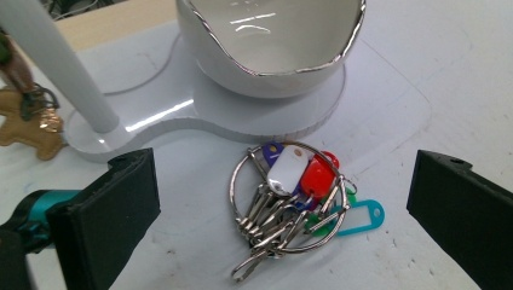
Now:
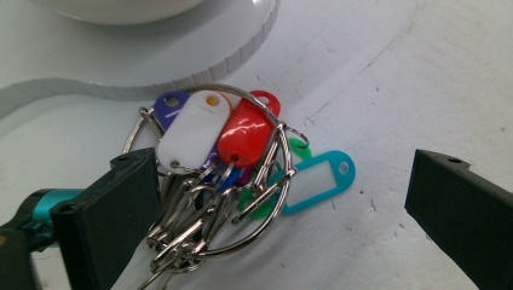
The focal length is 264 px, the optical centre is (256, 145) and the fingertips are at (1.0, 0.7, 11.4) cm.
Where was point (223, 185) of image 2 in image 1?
[302, 207]
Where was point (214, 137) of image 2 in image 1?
[299, 175]
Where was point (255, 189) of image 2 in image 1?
[321, 214]
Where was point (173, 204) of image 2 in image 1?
[269, 213]
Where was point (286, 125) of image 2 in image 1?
[344, 176]
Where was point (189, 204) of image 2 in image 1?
[278, 216]
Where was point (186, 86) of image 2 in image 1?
[278, 140]
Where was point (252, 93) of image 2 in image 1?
[322, 152]
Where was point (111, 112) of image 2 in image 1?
[226, 147]
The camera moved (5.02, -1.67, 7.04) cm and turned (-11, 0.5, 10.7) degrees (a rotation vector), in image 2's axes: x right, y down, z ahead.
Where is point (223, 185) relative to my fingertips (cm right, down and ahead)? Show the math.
Same point in image 1: (302, 207)
Lens distortion: small
Without the rotation = (302, 207) rotated by (11, -0.5, -10.7) degrees = (304, 146)
Disparity in x = 304 − 223 = 81 px
Pixels from centre = 304 − 256 = 48 px
Depth = (focal length × move right − pixels from centre × move ahead) / disparity = (264 × 5.02 − 48 × 7.04) / 81 = (1325.28 − 337.92) / 81 = 987.36 / 81 = 12.2 cm
Right of the camera = (x − centre x) × depth / focal length = (223 − 256) × 12.2 / 264 = -1.5 cm
Down from the camera = (y − centre y) × depth / focal length = (185 − 145) × 12.2 / 264 = 1.8 cm
Offset = (right, down, depth) − fingertips = (-1.5, 1.8, 12.2) − (1.0, 0.7, 11.4) = (-2.5, 1.1, 0.8) cm
Would closing now pinch that exact spot? maybe
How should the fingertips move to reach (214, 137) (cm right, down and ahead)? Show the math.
Same point in image 1: (299, 175)
Lens distortion: small
Without the rotation = (299, 175) rotated by (11, -0.5, -10.7) degrees = (297, 116)
Disparity in x = 297 − 214 = 83 px
Pixels from centre = 297 − 256 = 41 px
Depth = (focal length × move right − pixels from centre × move ahead) / disparity = (264 × 5.02 − 41 × 7.04) / 83 = (1325.28 − 288.64) / 83 = 1036.64 / 83 = 12.5 cm
Right of the camera = (x − centre x) × depth / focal length = (214 − 256) × 12.5 / 264 = -2.0 cm
Down from the camera = (y − centre y) × depth / focal length = (137 − 145) × 12.5 / 264 = -0.4 cm
Offset = (right, down, depth) − fingertips = (-2.0, -0.4, 12.5) − (1.0, 0.7, 11.4) = (-3.0, -1.1, 1.1) cm
Would closing now pinch that exact spot? maybe
